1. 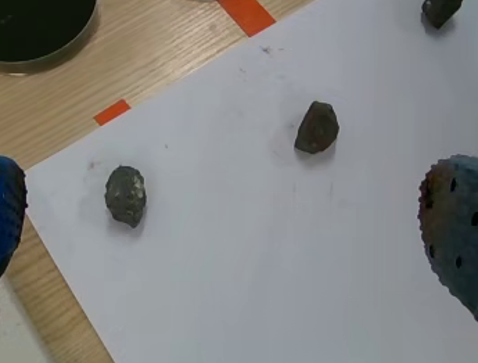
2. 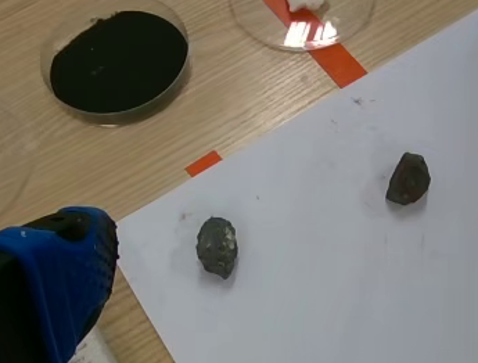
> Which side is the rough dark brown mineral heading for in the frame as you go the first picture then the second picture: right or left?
right
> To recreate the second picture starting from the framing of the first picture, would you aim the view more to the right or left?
left
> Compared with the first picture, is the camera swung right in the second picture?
no
